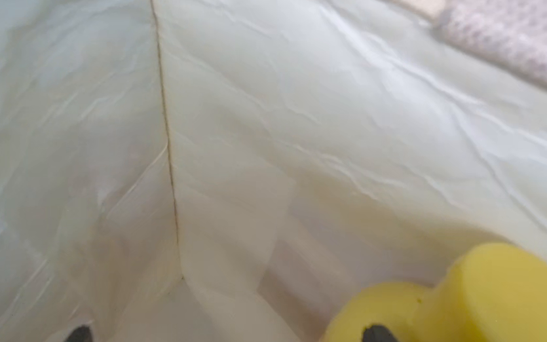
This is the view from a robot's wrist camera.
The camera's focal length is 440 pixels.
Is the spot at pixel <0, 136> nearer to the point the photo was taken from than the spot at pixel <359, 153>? Yes.
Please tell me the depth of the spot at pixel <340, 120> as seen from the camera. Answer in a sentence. The spot at pixel <340, 120> sits 12.8 centimetres from the camera.
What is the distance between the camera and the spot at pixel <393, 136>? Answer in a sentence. Judging by eye, the spot at pixel <393, 136> is 12.3 centimetres from the camera.
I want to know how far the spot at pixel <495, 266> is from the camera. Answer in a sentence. The spot at pixel <495, 266> sits 11.1 centimetres from the camera.
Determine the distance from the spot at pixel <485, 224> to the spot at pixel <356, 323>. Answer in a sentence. Between the spot at pixel <485, 224> and the spot at pixel <356, 323>, the distance is 4.4 centimetres.
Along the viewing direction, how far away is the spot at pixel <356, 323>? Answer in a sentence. From the lens, the spot at pixel <356, 323> is about 13.9 centimetres away.
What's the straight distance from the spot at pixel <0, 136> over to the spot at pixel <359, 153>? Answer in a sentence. The spot at pixel <0, 136> and the spot at pixel <359, 153> are 9.7 centimetres apart.
